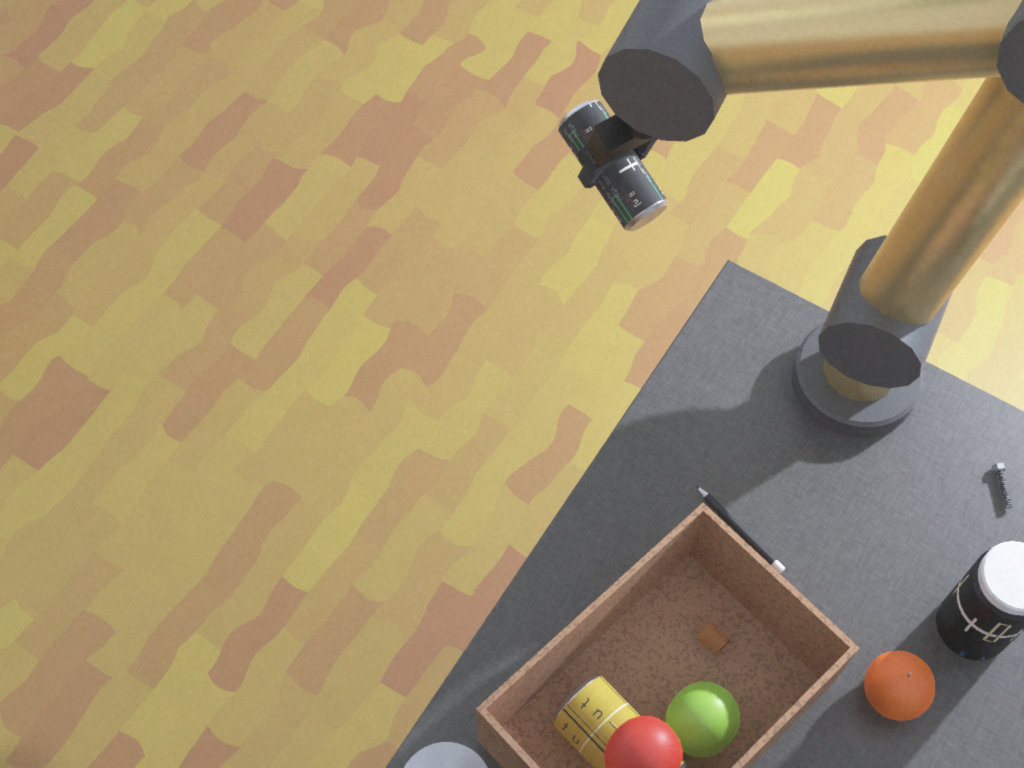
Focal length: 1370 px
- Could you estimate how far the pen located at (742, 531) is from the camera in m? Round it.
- 1.4 m
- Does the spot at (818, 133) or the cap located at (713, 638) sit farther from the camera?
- the spot at (818, 133)
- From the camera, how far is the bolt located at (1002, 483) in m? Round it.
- 1.5 m
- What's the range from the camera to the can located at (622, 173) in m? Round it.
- 1.4 m
